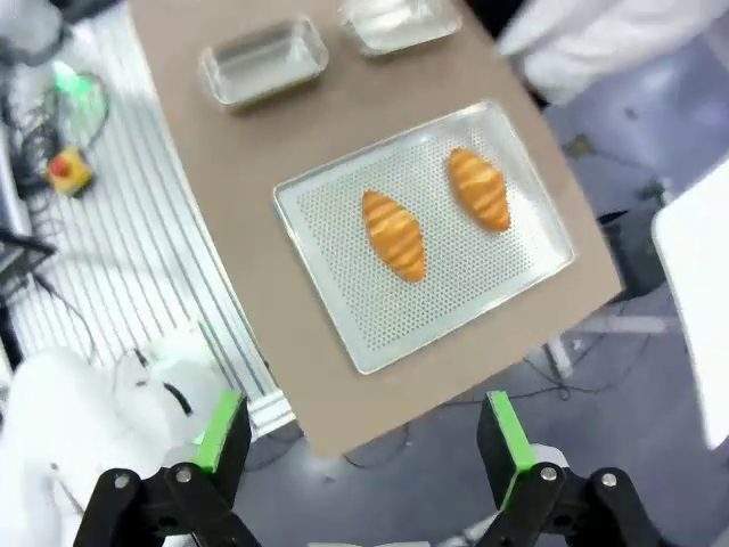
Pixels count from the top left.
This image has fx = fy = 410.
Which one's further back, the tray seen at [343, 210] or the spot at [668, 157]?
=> spot at [668, 157]
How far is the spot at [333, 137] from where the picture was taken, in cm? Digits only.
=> 61.8
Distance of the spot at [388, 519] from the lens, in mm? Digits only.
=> 1465
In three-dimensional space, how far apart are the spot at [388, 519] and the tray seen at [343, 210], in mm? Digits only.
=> 1369
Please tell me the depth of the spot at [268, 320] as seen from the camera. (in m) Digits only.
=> 0.585
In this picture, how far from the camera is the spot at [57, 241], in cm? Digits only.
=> 68.4
